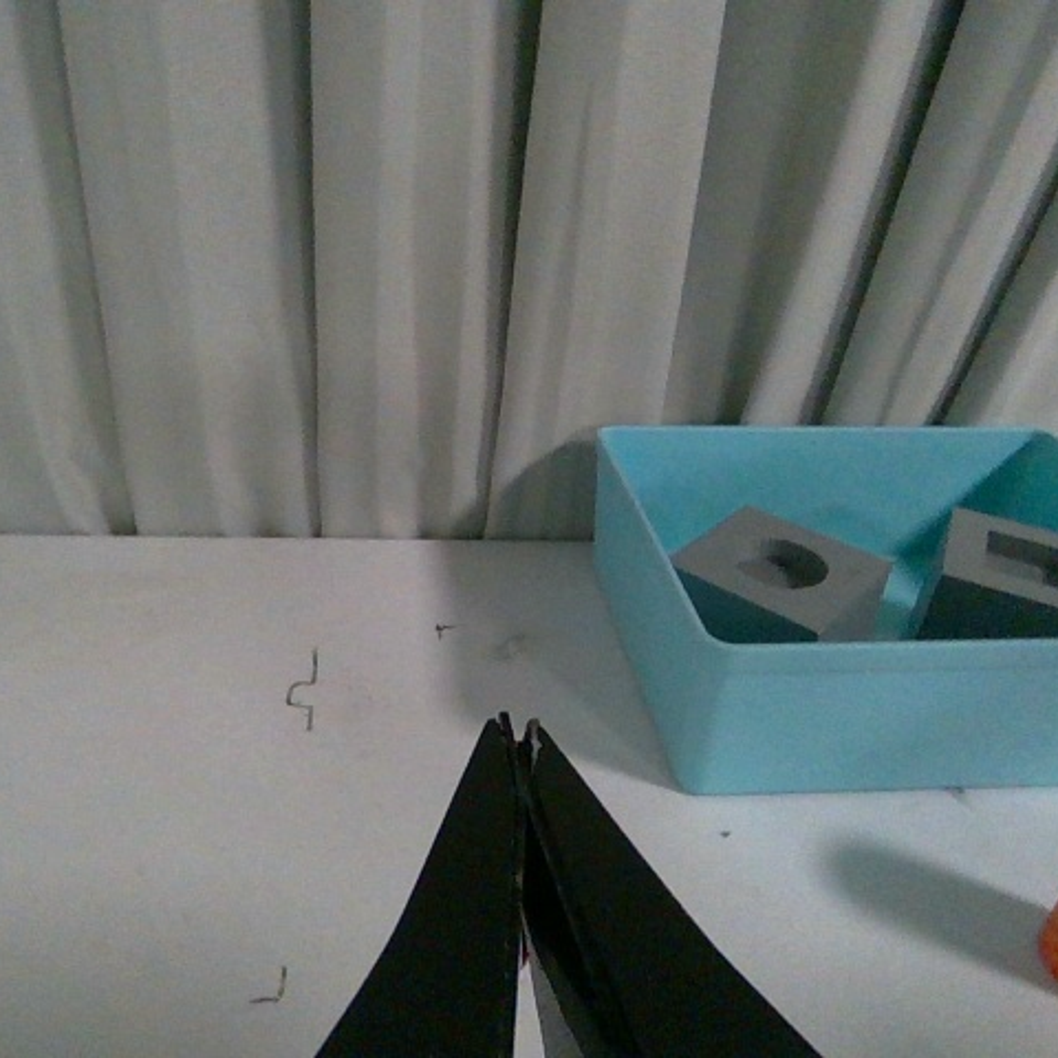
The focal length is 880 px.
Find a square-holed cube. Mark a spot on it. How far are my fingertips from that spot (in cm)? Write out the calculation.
Where the fingertips would meet: at (493, 727), depth ≈ 10.2 cm
Square-holed cube: at (765, 578), depth ≈ 47.5 cm
Forward = object depth − fingertip depth = 47.5 − 10.2 = 37.3 cm
Right of the fingertips ≈ 18.0 cm
Down from the fingertips ≈ -0.2 cm
Total distance = √(forward² + right² + down²) = √(37.3² + 18.0² + (-0.2)²) = 41.4 cm
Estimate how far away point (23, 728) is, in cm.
48.3
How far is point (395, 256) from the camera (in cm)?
51.7
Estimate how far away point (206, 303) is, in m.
0.534
